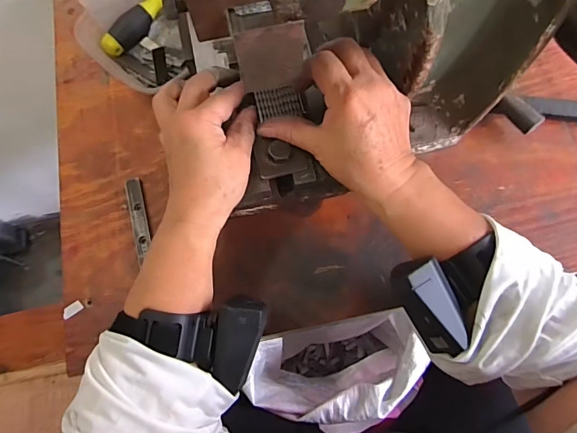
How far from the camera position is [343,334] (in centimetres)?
90.8

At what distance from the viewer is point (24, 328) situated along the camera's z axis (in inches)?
24.40

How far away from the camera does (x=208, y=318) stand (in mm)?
288

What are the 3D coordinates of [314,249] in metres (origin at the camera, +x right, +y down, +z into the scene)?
(0.026, 0.034, 0.404)

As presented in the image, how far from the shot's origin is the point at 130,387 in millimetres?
253

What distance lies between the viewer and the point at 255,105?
32.8cm

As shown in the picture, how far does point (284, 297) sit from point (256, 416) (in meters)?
0.289

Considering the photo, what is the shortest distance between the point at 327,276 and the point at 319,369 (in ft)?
2.337

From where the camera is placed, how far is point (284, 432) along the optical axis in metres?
0.569

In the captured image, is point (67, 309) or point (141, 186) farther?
point (141, 186)

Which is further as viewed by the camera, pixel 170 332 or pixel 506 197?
pixel 506 197

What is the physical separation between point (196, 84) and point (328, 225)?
0.187 m

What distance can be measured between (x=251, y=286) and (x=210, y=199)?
138mm

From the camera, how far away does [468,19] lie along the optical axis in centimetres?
34.5

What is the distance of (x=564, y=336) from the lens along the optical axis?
10.44 inches

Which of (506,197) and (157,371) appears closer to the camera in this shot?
(157,371)

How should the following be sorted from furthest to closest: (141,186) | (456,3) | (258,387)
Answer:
(258,387) > (141,186) > (456,3)

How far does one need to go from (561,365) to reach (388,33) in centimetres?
27.6

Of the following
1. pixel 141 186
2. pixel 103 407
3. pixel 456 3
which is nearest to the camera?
pixel 103 407

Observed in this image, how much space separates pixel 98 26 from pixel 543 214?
52.5 centimetres

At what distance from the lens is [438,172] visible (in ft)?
1.435

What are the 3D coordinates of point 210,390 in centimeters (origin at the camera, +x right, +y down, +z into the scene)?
(-5.3, 11.9, 27.0)

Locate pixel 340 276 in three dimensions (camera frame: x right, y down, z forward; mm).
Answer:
(52, 59, 396)
